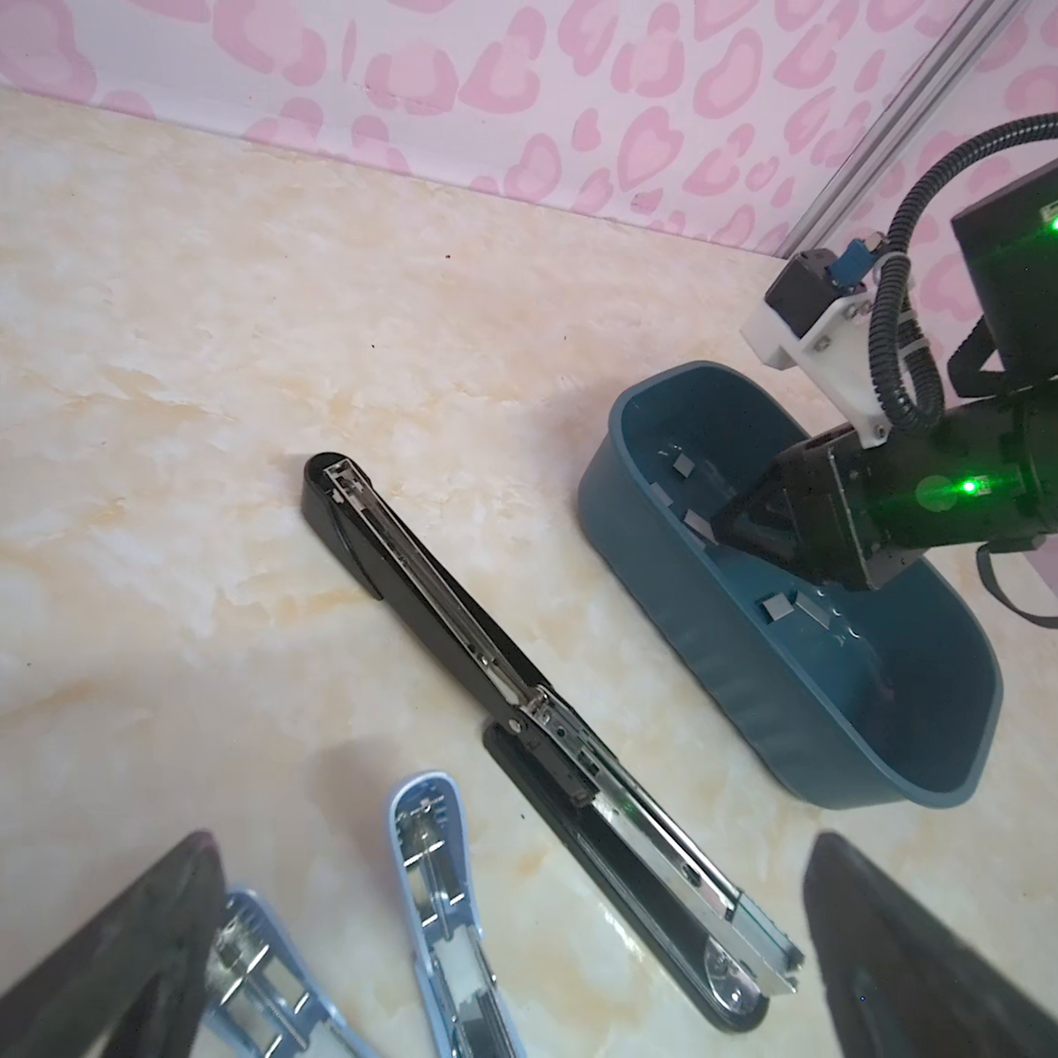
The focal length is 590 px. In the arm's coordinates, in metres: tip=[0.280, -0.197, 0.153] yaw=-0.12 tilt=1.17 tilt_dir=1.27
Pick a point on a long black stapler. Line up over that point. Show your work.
Long black stapler: at (462, 622)
Spot straight below the gripper: (331, 954)
Offset right in the image: about 0.032 m
Offset up in the image: about 0.111 m
Image right, in the arm's axes = (cos(yaw), sin(yaw)) = (cos(-0.12), sin(-0.12)) = (0.993, -0.120)
Image up, in the arm's axes = (-sin(yaw), cos(yaw)) = (0.120, 0.993)
Move = offset right * image right + offset up * image up = 0.032 * (0.993, -0.120) + 0.111 * (0.120, 0.993) = (0.045, 0.106) m
Goal = tip + move = (0.280, -0.197) + (0.045, 0.106) = (0.325, -0.091) m
Distance to move = sqrt(0.045^2 + 0.106^2) = 0.115 m
Already lined up (within 0.02 m)? 0.115 >= 0.02, so no
